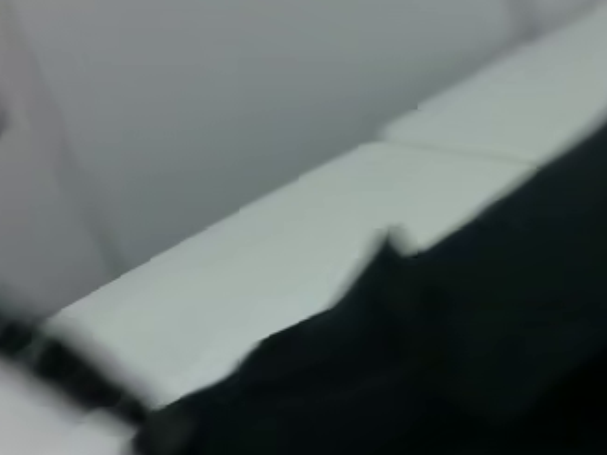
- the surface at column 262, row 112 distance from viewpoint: 0.914 m
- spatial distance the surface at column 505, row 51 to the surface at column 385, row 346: 0.499 m
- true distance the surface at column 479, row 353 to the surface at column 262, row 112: 0.446 m
